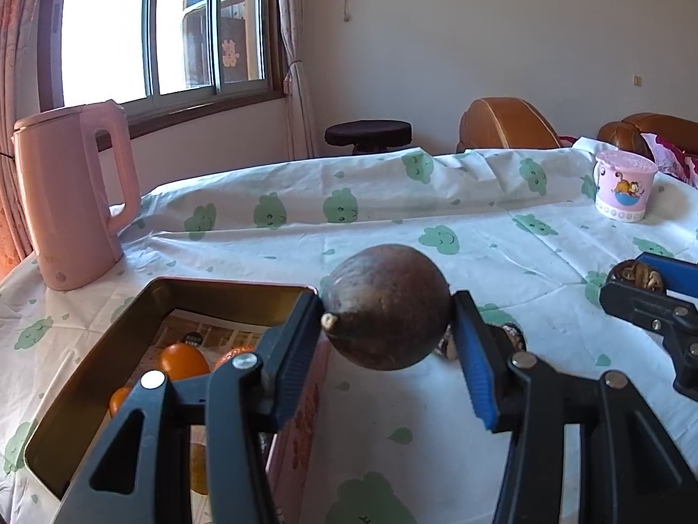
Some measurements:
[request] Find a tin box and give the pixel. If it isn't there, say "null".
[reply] x=131, y=319
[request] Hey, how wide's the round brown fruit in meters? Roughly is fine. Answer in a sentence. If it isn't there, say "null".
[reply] Side to side, the width of the round brown fruit is about 0.05 m.
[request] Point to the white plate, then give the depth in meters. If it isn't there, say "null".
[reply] null
